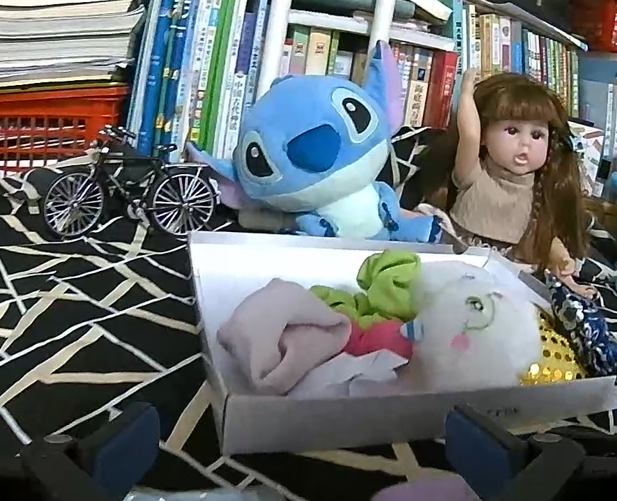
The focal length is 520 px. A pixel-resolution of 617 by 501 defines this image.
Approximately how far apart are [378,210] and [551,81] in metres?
0.39

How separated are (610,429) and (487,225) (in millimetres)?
290

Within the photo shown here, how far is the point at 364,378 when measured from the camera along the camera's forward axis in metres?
0.26

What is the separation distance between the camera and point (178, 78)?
514mm

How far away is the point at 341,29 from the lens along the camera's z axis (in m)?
0.55

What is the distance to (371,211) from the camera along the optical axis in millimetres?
495

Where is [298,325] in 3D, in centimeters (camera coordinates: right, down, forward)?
(-0.5, 3.8, 26.3)

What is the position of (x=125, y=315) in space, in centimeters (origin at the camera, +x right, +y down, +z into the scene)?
(-12.7, 4.4, 34.4)

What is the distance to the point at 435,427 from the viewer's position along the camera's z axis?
0.27 metres

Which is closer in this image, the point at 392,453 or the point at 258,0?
the point at 392,453

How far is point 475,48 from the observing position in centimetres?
63.0

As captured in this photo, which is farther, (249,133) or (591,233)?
(591,233)

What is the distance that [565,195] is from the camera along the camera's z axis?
0.52 meters

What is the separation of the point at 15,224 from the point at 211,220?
21.2cm

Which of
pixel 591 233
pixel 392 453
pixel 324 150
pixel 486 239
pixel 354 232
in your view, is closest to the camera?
pixel 392 453

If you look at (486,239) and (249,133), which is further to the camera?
(486,239)

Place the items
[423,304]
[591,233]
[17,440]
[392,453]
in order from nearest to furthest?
1. [17,440]
2. [392,453]
3. [423,304]
4. [591,233]

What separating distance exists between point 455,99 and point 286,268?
0.30m

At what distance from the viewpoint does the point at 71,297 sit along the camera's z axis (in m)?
0.35

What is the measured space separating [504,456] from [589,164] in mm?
672

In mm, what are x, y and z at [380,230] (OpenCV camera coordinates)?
(69, -19, 501)

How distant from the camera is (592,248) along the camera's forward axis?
24.83 inches

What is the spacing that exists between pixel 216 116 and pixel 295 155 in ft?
0.50
